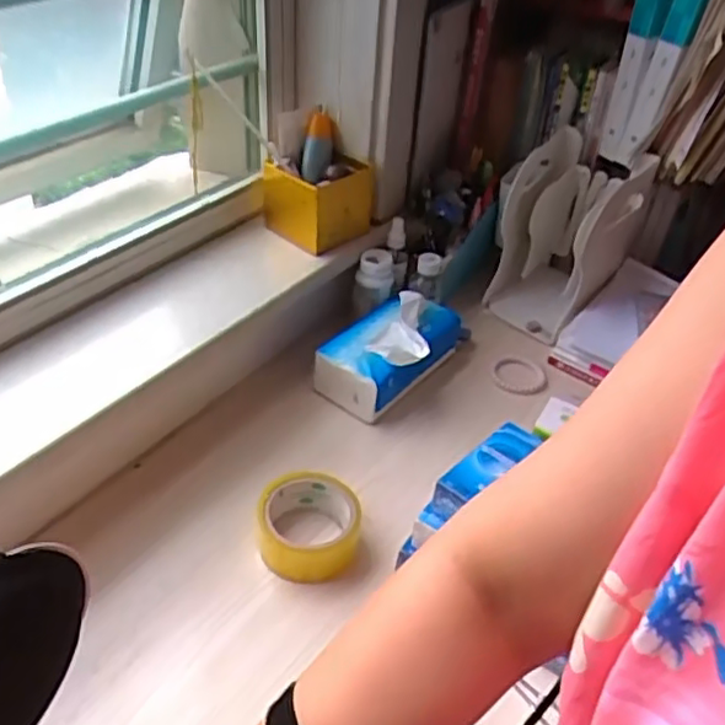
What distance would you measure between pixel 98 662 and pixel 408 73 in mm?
729

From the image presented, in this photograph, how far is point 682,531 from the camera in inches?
10.93

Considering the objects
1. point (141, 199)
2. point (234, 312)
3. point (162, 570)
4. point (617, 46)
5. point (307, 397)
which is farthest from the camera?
point (141, 199)

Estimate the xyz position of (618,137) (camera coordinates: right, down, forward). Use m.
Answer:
(0.348, -0.306, 1.005)

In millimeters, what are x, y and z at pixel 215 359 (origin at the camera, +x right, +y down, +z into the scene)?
(-162, -3, 815)

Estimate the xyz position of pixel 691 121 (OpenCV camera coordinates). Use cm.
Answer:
(41.2, -30.3, 92.8)

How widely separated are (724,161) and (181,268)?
0.696 meters

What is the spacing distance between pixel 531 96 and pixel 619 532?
2.933ft

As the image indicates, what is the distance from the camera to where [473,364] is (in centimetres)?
97.6

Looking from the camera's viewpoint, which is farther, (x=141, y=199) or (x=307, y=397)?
(x=141, y=199)

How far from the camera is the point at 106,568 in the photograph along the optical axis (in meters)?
0.694

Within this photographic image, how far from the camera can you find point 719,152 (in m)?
0.939

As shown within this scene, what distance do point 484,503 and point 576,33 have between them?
0.865m

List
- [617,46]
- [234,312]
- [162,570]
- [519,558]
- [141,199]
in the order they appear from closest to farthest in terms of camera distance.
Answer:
1. [519,558]
2. [162,570]
3. [234,312]
4. [617,46]
5. [141,199]

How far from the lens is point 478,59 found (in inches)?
39.71

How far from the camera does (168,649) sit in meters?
0.637

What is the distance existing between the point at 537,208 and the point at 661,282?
0.207 metres

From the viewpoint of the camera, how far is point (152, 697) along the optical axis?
1.966ft

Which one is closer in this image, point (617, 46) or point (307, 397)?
point (307, 397)

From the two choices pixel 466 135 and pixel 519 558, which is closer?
pixel 519 558

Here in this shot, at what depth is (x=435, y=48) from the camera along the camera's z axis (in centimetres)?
93.9

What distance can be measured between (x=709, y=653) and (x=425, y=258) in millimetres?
742

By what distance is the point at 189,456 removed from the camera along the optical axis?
0.811m
